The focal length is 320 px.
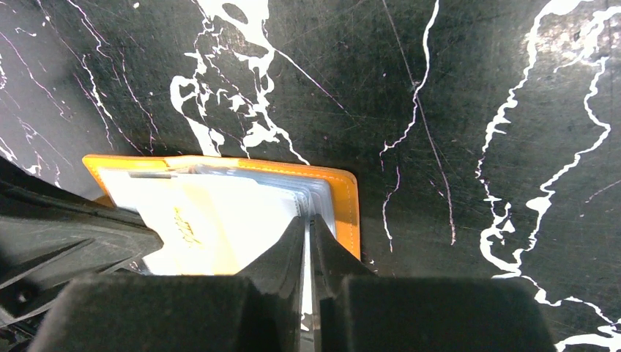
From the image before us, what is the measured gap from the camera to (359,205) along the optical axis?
0.479 ft

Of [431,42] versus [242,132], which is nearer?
[431,42]

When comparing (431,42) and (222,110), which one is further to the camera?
(222,110)

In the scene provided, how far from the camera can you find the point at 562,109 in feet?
0.30

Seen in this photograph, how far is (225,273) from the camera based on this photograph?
0.20 metres

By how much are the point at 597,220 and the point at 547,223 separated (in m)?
0.01

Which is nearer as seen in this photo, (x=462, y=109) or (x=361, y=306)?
(x=361, y=306)

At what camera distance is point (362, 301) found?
0.03 metres

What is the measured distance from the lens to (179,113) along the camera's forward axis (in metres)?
0.15

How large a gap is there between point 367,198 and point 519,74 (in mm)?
73

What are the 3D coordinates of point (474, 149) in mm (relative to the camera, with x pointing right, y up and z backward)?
(57, 10, -109)

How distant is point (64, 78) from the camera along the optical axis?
162 mm

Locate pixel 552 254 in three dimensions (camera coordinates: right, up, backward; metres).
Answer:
(0.097, -0.030, -0.126)

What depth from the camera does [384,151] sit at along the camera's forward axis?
4.82 inches

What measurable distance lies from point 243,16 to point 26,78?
149 millimetres

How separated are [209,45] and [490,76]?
9.7 centimetres

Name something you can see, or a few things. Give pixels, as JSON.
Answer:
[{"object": "clear pockets", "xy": [319, 201]}]

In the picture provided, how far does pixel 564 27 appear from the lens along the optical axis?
8.0 centimetres
